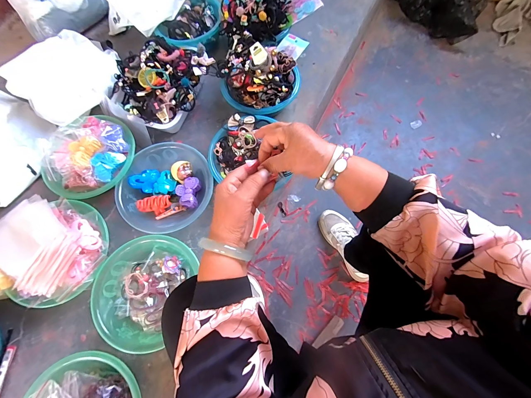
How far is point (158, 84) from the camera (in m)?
0.631
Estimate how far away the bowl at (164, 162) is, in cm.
63.5
